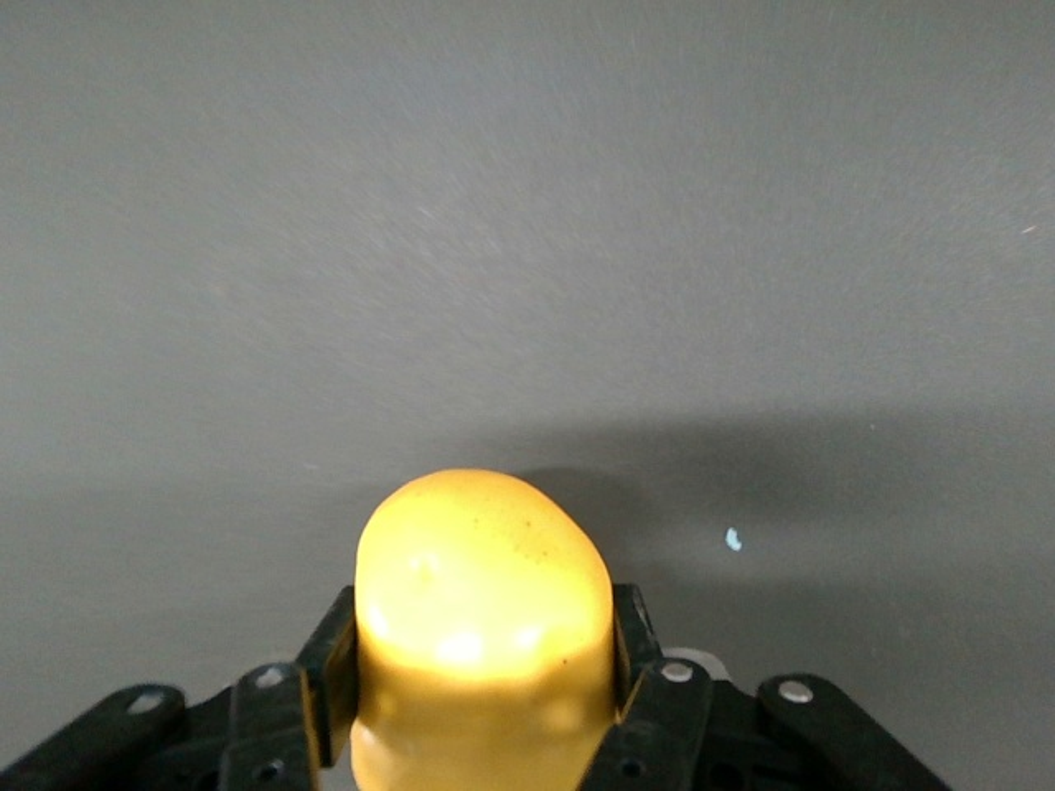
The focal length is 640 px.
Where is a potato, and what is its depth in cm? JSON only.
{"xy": [480, 577], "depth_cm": 13.8}
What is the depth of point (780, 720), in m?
0.101
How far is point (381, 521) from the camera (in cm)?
15.2
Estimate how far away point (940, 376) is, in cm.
18.4
